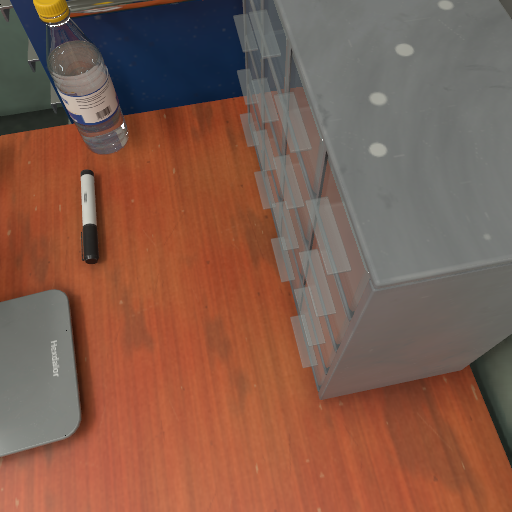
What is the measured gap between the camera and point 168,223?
2.057 ft

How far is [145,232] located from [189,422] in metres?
0.241

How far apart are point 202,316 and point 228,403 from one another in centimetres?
10.4

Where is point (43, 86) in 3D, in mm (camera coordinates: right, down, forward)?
(-715, -570, 1649)

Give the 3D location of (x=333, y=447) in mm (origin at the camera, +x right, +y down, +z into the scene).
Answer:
(79, 195, 500)

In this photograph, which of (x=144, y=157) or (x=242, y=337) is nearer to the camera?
(x=242, y=337)

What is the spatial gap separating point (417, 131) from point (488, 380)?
34.3 cm

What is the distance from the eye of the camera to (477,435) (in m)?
0.503

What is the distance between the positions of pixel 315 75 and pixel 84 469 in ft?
1.415

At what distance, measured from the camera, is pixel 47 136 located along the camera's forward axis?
69.7 centimetres

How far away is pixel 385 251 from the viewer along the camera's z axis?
0.265 metres

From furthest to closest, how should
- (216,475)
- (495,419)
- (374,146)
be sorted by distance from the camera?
(495,419) → (216,475) → (374,146)

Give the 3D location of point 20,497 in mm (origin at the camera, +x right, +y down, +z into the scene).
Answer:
(-232, 238, 483)

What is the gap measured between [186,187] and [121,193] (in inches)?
3.40

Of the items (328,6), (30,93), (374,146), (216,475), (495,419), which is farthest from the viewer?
(30,93)

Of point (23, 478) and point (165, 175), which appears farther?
point (165, 175)

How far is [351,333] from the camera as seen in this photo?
0.328m

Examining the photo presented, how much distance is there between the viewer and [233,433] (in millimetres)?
508

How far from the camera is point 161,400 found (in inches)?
20.65

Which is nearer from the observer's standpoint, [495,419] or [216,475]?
[216,475]

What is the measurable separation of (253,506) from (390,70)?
16.03 inches

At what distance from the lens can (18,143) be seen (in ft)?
2.272

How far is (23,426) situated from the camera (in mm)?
497
